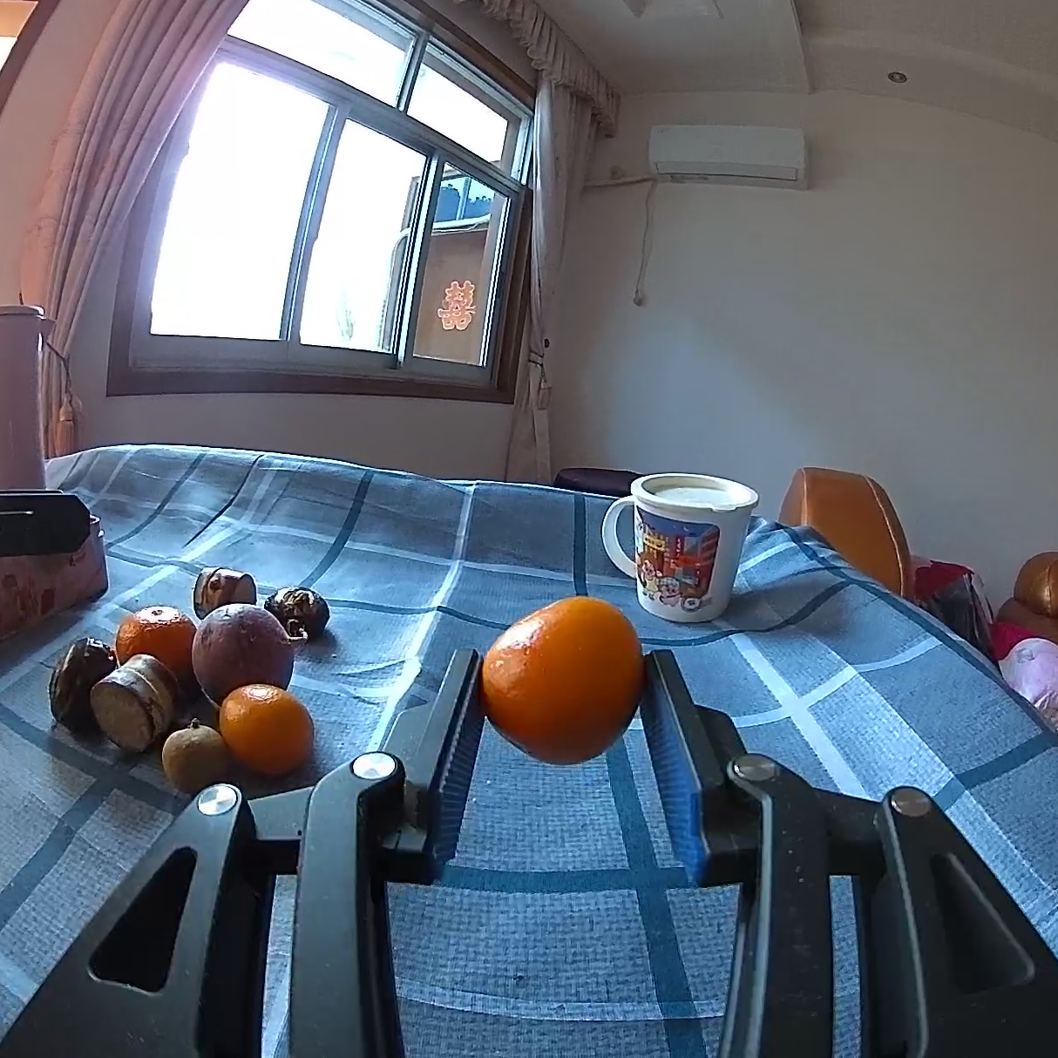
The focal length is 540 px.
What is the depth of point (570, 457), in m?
2.743
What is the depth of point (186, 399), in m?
1.137
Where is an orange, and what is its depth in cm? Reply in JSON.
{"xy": [564, 674], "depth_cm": 10.2}
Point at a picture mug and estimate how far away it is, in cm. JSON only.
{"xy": [690, 520], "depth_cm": 36.5}
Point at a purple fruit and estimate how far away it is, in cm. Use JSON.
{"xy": [240, 642], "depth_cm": 19.4}
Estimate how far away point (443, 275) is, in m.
2.084
